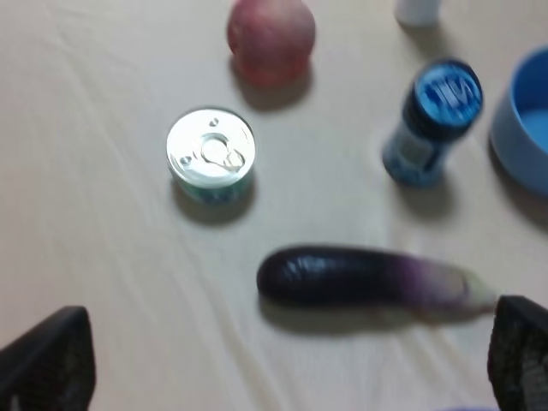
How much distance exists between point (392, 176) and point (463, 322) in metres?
0.12

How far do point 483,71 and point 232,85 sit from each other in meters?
0.22

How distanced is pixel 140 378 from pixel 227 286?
81 mm

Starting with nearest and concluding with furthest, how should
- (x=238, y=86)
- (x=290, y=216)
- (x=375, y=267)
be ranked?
(x=375, y=267), (x=290, y=216), (x=238, y=86)

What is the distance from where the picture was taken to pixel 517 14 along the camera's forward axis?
48.9 cm

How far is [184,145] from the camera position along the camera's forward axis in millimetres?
371

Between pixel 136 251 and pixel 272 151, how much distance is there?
12.9 centimetres

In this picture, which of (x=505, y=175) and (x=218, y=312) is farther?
(x=505, y=175)

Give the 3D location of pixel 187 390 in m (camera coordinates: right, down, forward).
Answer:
(-0.056, 0.118, 0.336)

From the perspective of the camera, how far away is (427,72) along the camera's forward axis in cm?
34.8

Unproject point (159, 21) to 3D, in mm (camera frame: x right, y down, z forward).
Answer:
(-102, -161, 461)

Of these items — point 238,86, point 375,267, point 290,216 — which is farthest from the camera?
point 238,86

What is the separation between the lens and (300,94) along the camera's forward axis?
0.44 m

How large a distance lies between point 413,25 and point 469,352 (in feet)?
0.93

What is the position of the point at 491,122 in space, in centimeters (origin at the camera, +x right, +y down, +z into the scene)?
(16.9, -6.6, 41.3)

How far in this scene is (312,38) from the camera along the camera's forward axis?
0.40 metres

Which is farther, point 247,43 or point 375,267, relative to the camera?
point 247,43

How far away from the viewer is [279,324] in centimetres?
35.7

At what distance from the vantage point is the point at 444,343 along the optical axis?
0.36 meters

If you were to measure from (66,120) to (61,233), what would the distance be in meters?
0.10

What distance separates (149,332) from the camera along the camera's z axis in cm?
35.0

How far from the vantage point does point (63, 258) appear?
14.47 inches

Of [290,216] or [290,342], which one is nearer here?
[290,342]
